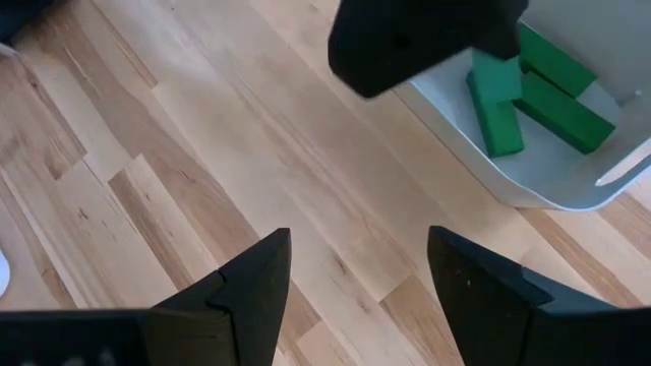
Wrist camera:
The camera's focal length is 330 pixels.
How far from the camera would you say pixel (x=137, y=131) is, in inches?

~12.7 inches

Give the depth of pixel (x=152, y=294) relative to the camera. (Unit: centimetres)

~29.5 centimetres

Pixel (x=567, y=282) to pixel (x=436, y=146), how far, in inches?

~5.7 inches

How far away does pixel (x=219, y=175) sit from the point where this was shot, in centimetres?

~30.5 centimetres

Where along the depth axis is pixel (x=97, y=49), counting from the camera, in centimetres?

~34.6 centimetres

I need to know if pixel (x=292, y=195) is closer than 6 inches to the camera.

no

